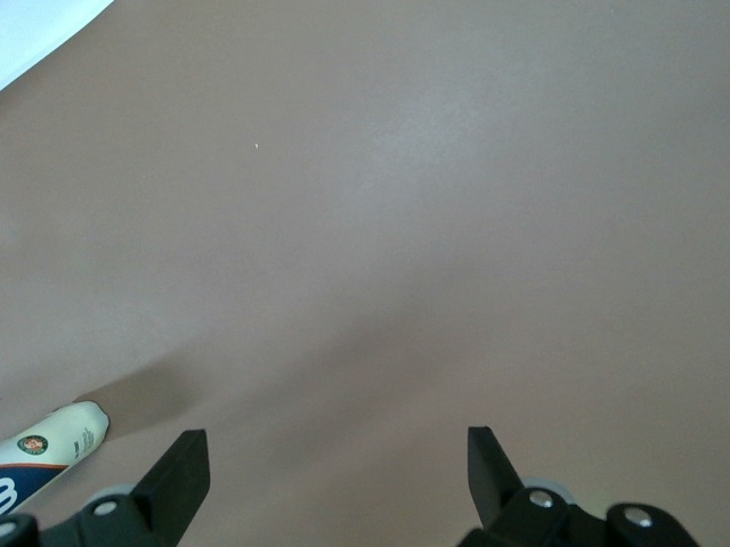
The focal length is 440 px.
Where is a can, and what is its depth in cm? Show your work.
Position in the image: (48, 450)
Opposite edges: (27, 428), (60, 473)
Size in the image = √((60 − 27)² + (473 − 428)²) = 56 px
Real size ≈ 6.6 cm
Depth = focal length × real size / size in the image = 440 × 6.6 / 56 = 51.9 cm
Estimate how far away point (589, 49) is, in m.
0.524
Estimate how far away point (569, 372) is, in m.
0.577
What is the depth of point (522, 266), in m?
0.562
